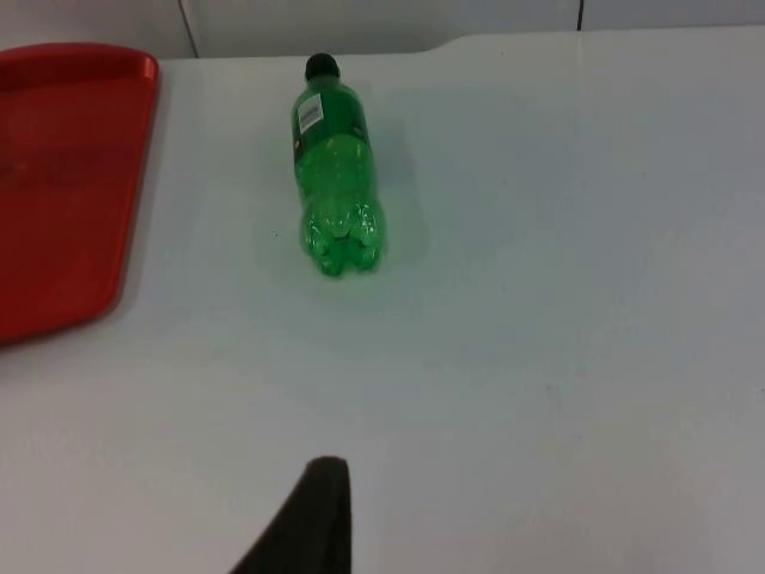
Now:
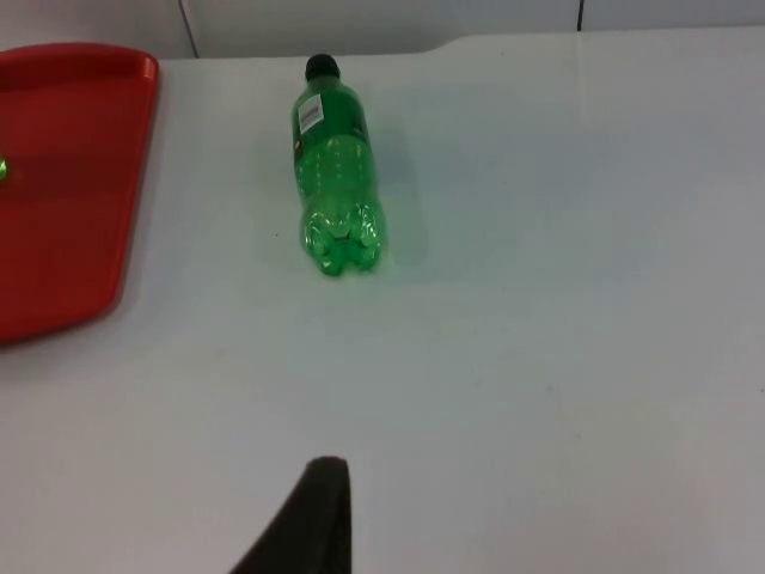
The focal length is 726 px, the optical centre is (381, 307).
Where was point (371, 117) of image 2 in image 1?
[370, 117]
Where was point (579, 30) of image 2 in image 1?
[578, 29]
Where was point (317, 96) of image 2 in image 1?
[317, 95]
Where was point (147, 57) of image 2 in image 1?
[147, 57]
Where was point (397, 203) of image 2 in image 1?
[397, 203]
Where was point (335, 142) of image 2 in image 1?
[334, 142]
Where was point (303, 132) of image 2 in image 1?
[302, 131]
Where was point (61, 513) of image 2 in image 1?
[61, 512]
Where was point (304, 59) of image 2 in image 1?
[303, 58]
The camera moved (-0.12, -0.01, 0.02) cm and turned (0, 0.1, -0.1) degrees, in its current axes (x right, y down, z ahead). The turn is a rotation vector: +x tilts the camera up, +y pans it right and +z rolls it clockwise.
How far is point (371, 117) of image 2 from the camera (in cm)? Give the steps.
Same point in image 1: (370, 117)
Lens distortion: small
Corrected for the turn = (370, 117) rotated by (0, -0.1, 0.1) degrees = (369, 117)
Parallax in x = 369 − 371 = -2 px, too small to triangulate
Depth ≈ 66.6 cm
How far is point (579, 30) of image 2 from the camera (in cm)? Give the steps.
Same point in image 1: (578, 29)
Lens distortion: small
Corrected for the turn = (578, 29) rotated by (0, -0.1, 0.1) degrees = (577, 29)
Parallax in x = 577 − 579 = -2 px, too small to triangulate
Depth ≈ 73.1 cm
